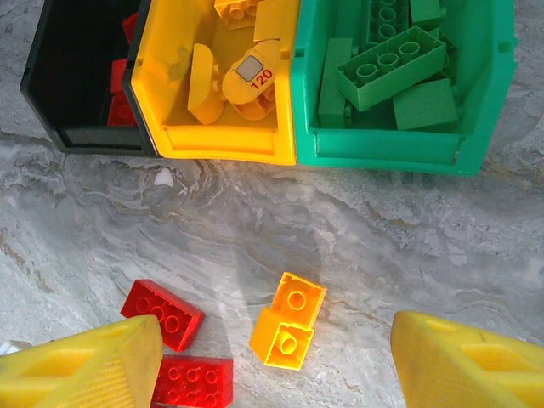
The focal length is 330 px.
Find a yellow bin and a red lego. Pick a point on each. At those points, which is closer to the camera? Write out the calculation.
Yellow bin: pixel (227, 25), depth ≈ 31.8 cm
Red lego: pixel (180, 319), depth ≈ 26.3 cm
Compare the depths: 26.3 < 31.8
Closer: red lego
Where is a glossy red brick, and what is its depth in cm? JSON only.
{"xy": [120, 116], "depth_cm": 31.6}
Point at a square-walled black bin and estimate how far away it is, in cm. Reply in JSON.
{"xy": [80, 37], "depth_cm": 32.3}
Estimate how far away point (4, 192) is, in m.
0.380
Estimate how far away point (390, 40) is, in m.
0.224
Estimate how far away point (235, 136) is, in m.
0.252
